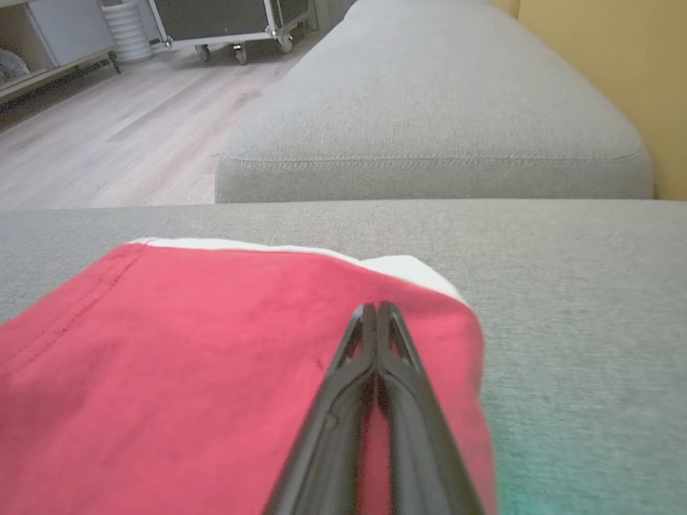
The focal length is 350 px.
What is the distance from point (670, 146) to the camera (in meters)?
0.390

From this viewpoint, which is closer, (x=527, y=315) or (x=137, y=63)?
(x=527, y=315)

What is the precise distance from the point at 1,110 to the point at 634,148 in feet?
10.072

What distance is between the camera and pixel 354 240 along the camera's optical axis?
0.744ft

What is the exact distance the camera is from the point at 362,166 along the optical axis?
42.2 centimetres

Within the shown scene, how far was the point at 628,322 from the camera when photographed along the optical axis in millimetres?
150

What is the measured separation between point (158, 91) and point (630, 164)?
2271 mm

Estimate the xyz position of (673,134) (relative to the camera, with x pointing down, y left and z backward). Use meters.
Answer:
(-0.147, -0.387, -0.385)

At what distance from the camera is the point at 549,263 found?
19.0 cm

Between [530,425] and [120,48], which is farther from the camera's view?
[120,48]

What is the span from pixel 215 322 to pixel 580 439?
0.434 ft

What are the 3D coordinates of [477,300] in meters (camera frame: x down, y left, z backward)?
(0.022, -0.067, -0.170)

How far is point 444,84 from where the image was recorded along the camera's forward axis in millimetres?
486

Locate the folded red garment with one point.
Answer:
(164, 372)

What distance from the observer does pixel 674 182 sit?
385 millimetres

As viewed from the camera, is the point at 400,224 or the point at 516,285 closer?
the point at 516,285

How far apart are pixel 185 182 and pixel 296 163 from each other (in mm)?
869

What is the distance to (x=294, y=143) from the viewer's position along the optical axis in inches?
17.58
